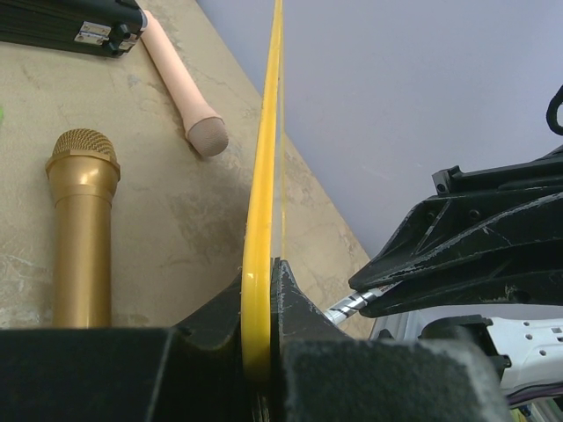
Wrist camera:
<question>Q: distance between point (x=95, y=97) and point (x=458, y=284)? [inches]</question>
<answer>~14.3 inches</answer>
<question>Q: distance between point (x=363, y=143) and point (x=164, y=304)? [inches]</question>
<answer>~20.4 inches</answer>
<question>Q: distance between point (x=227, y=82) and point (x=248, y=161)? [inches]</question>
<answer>~7.5 inches</answer>
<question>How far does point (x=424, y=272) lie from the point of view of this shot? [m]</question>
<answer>~0.180 metres</answer>
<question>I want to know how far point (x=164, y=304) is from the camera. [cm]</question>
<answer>~28.0 centimetres</answer>
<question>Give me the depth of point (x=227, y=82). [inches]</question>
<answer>~24.0 inches</answer>
